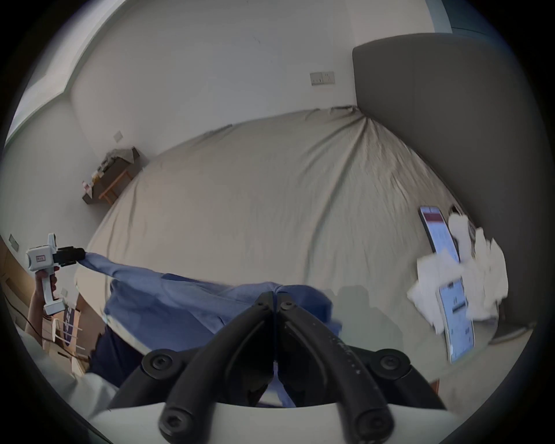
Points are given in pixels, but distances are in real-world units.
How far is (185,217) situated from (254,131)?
72.5 cm

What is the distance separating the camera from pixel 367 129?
67.0cm

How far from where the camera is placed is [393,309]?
0.702 ft

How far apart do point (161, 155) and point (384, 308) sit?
1931 millimetres

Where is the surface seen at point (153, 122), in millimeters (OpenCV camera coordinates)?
(-1217, -974, 1104)

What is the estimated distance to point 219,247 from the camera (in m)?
0.388

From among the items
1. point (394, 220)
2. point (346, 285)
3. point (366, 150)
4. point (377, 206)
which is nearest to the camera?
point (346, 285)

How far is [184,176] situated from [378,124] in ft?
3.570

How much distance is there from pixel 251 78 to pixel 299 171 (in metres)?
1.015

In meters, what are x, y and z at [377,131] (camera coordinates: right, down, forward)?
(0.501, -0.452, 0.639)

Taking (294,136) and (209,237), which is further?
(294,136)

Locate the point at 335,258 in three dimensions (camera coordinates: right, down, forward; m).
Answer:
(0.114, 0.071, 0.306)

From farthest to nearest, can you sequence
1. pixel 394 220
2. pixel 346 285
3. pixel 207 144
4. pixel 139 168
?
pixel 139 168
pixel 207 144
pixel 394 220
pixel 346 285

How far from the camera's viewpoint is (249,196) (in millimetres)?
489

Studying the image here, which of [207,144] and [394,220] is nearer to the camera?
[394,220]

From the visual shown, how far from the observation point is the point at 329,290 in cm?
26.9

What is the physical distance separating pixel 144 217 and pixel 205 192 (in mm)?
343

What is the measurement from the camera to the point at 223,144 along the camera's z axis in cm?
90.6

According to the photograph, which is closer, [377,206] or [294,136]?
[377,206]

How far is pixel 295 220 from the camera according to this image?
0.390 metres

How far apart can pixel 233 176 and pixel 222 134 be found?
729 mm

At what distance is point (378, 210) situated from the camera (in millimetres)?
354

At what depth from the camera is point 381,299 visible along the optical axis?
0.759 ft
